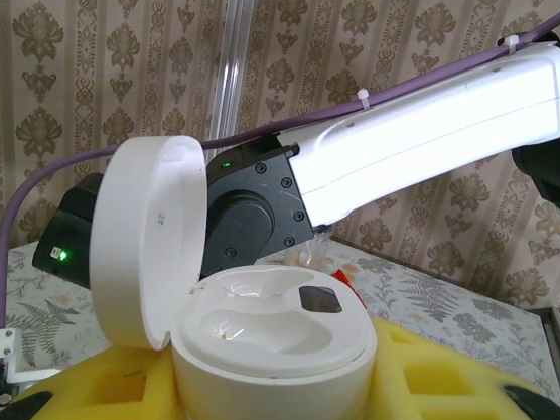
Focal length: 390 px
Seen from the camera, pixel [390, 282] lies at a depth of 26.5 inches.
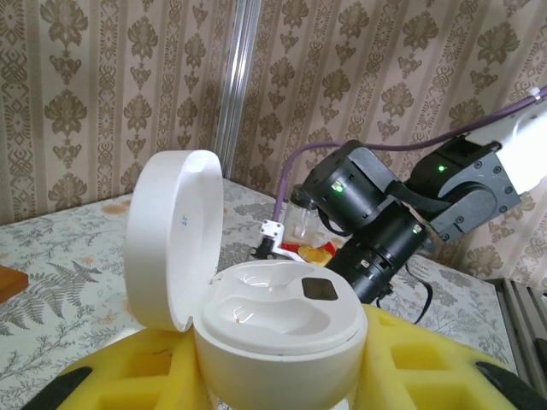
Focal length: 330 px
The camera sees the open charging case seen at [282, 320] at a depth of 2.8 inches.
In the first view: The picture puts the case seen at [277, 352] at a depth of 2.7 inches.
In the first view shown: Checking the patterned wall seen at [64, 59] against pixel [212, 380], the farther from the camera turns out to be the patterned wall seen at [64, 59].
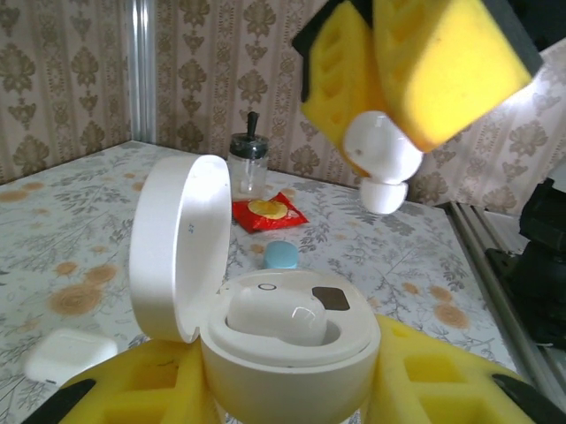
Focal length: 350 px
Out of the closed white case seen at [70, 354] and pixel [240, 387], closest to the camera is pixel [240, 387].
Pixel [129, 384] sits 2.5 inches from the camera.
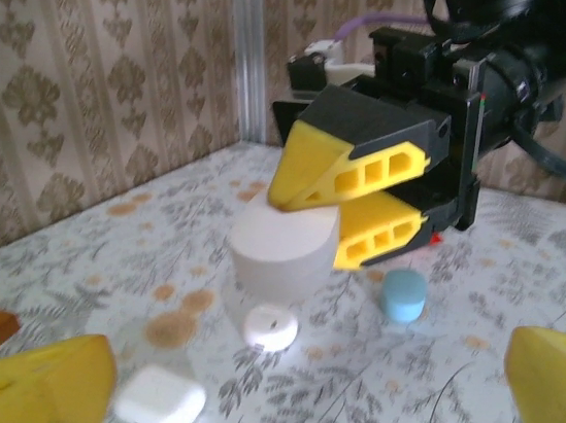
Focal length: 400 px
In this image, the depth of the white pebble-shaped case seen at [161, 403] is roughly 10.8 inches.
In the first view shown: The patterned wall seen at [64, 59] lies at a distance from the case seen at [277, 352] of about 24.2 inches.
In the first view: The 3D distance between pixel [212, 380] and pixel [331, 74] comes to 31.2 inches.
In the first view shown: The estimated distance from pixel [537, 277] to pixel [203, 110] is 28.7 inches.
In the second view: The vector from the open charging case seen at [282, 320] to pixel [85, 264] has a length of 17.9 inches.
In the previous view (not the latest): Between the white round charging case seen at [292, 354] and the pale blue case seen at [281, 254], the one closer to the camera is the white round charging case.
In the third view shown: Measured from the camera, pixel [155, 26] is 29.1 inches away.
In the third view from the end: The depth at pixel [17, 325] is 13.1 inches.
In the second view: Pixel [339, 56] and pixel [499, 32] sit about 11.9 inches from each other.
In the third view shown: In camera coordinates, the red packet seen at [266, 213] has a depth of 20.3 inches.
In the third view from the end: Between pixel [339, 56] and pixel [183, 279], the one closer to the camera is pixel [183, 279].
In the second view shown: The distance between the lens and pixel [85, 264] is 17.4 inches.
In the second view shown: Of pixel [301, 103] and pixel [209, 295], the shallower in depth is pixel [209, 295].
